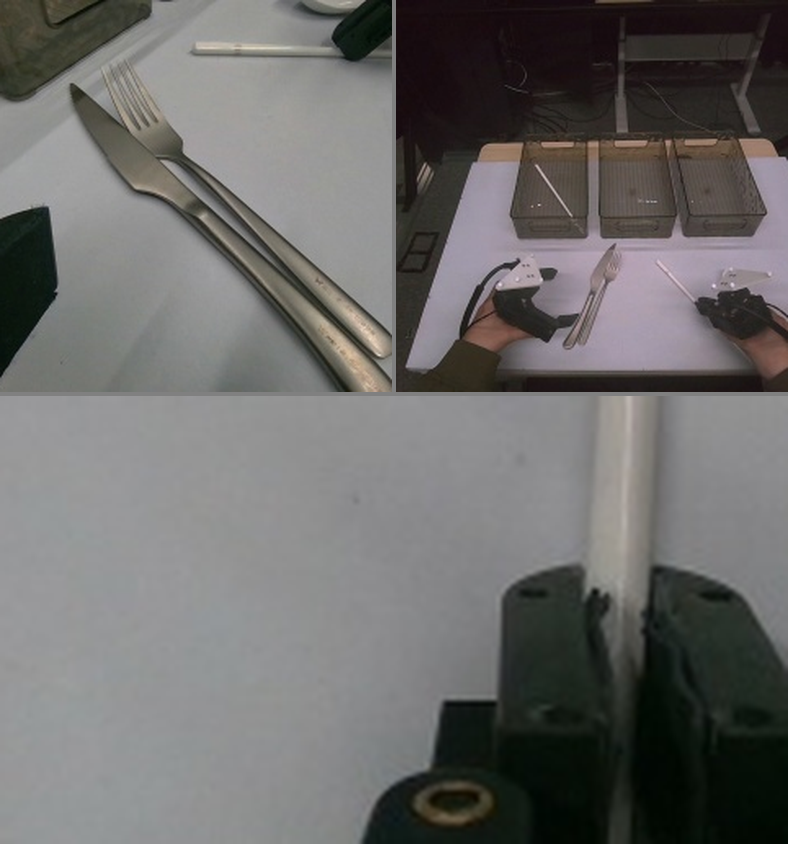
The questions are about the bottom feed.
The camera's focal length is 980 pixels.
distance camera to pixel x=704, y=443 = 12.0 cm
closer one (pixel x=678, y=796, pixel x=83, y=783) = pixel x=678, y=796
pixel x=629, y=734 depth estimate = 9.0 cm
